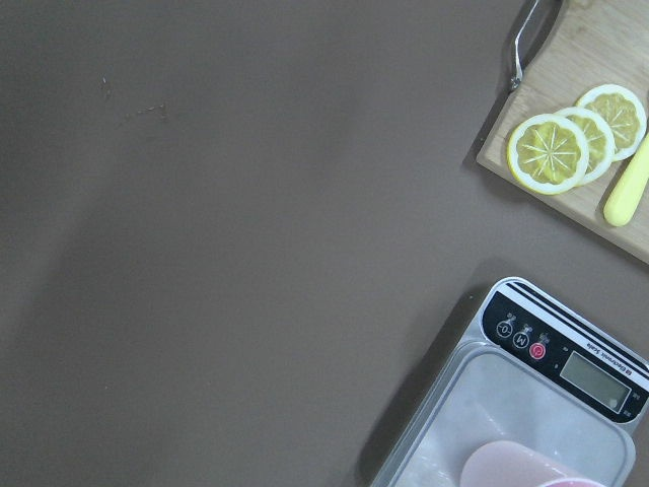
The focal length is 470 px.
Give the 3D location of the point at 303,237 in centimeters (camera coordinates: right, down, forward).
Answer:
(-1.6, -0.6, 34.9)

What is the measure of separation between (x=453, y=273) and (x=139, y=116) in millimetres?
259

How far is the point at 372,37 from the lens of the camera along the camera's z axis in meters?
0.358

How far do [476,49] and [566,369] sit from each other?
249 millimetres

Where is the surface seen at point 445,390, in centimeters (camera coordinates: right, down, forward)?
(8.1, 9.7, 31.7)

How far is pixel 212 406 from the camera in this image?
0.339m

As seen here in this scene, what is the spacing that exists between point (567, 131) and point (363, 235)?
0.540 ft

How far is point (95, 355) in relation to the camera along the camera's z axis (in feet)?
1.095

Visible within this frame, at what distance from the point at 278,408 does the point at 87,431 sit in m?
0.134

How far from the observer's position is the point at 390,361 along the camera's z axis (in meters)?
0.351

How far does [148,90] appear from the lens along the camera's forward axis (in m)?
0.343

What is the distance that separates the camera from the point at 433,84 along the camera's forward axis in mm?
360

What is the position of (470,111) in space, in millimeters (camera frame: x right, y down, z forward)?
(111, -104, 362)

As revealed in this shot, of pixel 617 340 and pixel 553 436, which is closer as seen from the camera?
pixel 553 436

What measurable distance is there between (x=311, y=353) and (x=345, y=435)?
0.065 m

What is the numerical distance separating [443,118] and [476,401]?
207mm

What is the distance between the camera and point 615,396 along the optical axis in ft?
1.124

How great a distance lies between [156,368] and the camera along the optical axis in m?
0.337

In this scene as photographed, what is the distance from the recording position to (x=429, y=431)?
314mm
